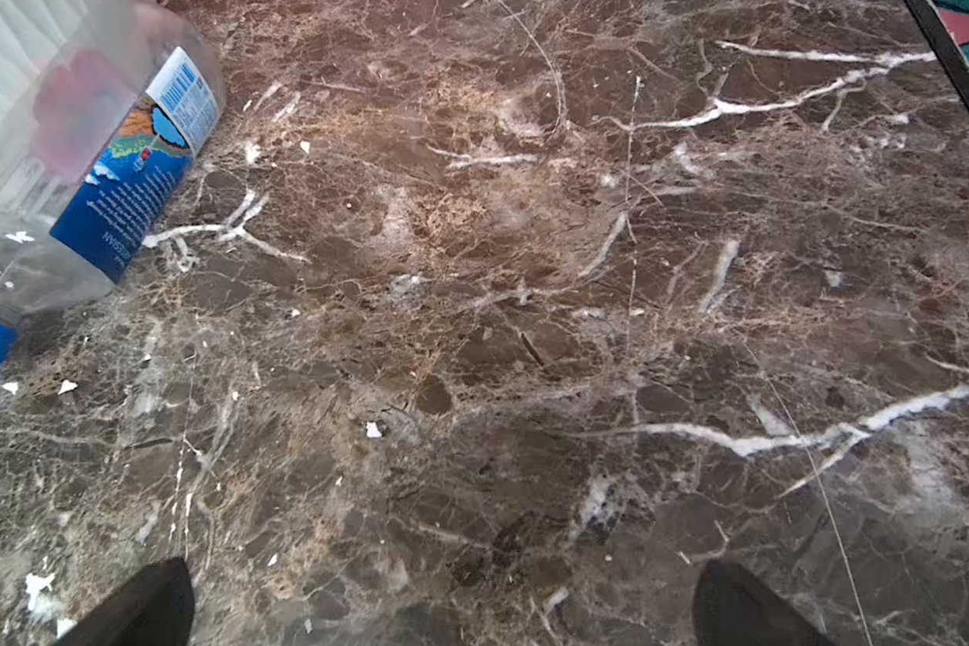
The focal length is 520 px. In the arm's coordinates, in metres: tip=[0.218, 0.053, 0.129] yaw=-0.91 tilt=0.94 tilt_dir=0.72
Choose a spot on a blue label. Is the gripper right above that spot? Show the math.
Blue label: at (121, 194)
Going straight down, the gripper lands at: (459, 583)
Error right in the image ~ -0.152 m
Error up in the image ~ 0.153 m
Image right, in the arm's axes = (cos(yaw), sin(yaw)) = (cos(-0.91), sin(-0.91)) = (0.614, -0.790)
Image up, in the arm's axes = (-sin(yaw), cos(yaw)) = (0.790, 0.614)
Move = error right * image right + error up * image up = -0.152 * (0.614, -0.790) + 0.153 * (0.790, 0.614) = (0.028, 0.214) m
Target = tip + move = (0.218, 0.053) + (0.028, 0.214) = (0.246, 0.267) m
Distance to move = sqrt(0.028**2 + 0.214**2) = 0.216 m
Lined up (within 0.02 m)? 0.216 >= 0.02, so no
